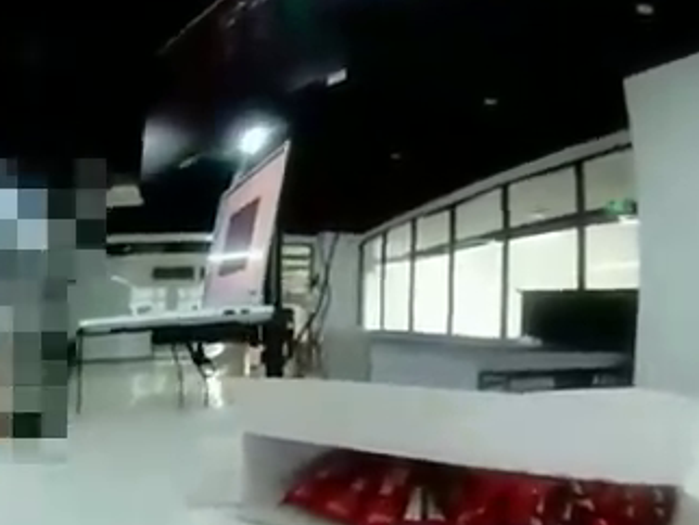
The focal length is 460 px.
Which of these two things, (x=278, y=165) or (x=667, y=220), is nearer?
(x=278, y=165)

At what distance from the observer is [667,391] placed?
1976 millimetres

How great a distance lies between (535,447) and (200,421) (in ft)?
1.354

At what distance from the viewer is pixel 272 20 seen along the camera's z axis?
664 millimetres

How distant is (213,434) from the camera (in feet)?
1.401

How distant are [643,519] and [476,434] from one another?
103 millimetres

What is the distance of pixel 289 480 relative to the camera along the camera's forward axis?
25.7cm

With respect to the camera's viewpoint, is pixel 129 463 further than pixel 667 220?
No

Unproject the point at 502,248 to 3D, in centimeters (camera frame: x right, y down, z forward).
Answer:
(141.4, -17.4, 414.3)

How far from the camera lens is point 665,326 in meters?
2.058

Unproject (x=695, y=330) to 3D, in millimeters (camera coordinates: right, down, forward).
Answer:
(1781, 233, 1869)

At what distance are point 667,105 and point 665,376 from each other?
5.121 ft

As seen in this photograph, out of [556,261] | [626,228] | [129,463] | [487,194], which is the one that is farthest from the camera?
[487,194]

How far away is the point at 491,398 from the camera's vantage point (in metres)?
0.188

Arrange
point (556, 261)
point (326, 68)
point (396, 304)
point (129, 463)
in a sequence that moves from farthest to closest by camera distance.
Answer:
1. point (396, 304)
2. point (556, 261)
3. point (326, 68)
4. point (129, 463)

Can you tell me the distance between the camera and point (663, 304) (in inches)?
82.01

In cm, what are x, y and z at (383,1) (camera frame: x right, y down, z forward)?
(14.0, -144.3, 218.5)

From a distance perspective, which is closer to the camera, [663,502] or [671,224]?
[663,502]

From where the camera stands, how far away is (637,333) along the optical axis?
2234 mm

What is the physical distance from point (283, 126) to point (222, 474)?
1.680 feet

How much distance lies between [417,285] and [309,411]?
4.943m

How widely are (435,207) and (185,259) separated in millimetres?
2809

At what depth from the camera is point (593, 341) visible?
2685mm
